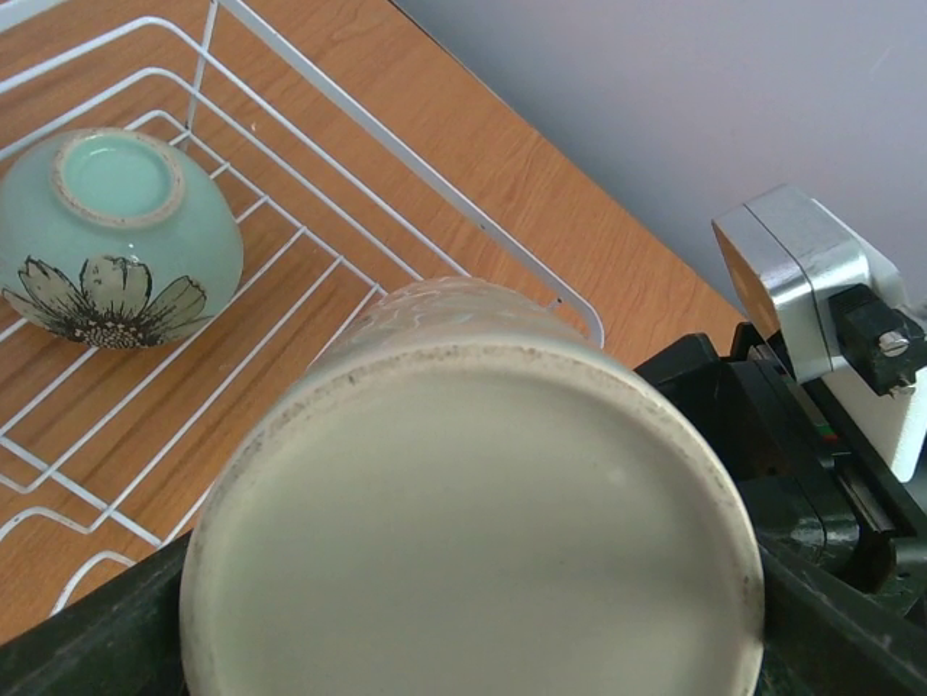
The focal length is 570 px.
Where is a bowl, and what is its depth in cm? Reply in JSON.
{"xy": [123, 250], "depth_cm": 25.3}
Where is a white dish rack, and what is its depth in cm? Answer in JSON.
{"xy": [287, 51], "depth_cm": 28.7}
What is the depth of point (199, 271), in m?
0.281
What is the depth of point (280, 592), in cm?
7.3
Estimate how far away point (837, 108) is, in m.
0.465
